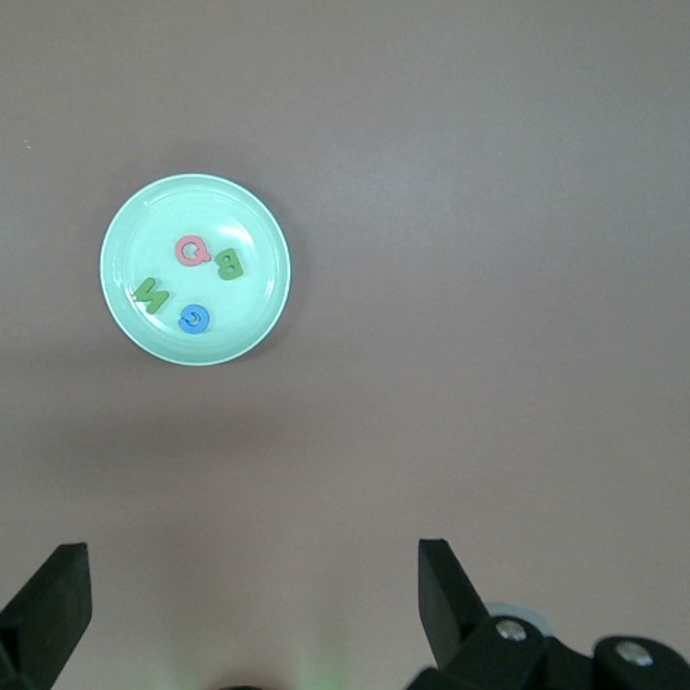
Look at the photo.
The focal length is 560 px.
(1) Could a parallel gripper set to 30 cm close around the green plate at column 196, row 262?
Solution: Yes.
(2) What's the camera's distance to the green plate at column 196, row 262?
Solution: Roughly 598 mm.
